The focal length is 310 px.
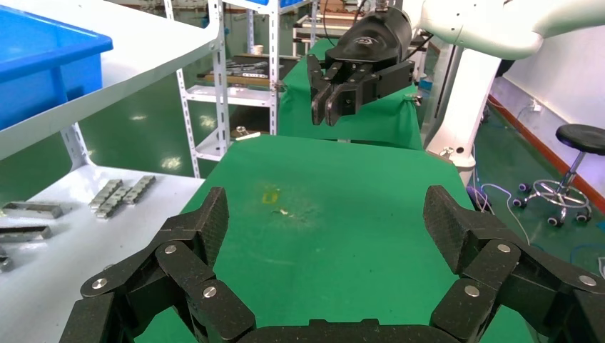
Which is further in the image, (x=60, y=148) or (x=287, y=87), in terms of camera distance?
(x=60, y=148)

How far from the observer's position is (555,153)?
2863mm

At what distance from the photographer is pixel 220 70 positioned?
74.7 cm

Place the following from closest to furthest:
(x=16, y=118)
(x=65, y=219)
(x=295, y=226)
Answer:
(x=16, y=118), (x=295, y=226), (x=65, y=219)

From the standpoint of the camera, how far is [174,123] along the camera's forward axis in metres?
2.996

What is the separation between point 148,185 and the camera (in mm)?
905

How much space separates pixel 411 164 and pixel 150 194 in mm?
724

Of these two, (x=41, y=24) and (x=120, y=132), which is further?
(x=120, y=132)

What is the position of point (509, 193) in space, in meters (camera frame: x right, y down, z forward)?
(1.628, 0.142, 2.430)

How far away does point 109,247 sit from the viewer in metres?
0.709

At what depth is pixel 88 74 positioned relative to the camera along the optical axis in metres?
0.380

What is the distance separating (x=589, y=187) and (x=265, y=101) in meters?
2.622

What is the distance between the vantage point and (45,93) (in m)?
0.328

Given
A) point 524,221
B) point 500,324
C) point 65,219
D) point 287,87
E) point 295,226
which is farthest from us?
point 524,221

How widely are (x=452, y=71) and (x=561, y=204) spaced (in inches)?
51.45

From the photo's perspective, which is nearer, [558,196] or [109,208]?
[109,208]

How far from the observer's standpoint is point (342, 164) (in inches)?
31.02

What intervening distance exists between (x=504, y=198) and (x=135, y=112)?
346.4cm

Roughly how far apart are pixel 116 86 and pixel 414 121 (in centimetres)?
121.5

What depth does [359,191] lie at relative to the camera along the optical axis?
69.8 centimetres

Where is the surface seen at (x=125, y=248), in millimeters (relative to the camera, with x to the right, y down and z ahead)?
(-407, 167, 707)

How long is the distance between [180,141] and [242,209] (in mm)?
2325

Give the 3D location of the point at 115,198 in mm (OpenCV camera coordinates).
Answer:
(-511, 62, 838)
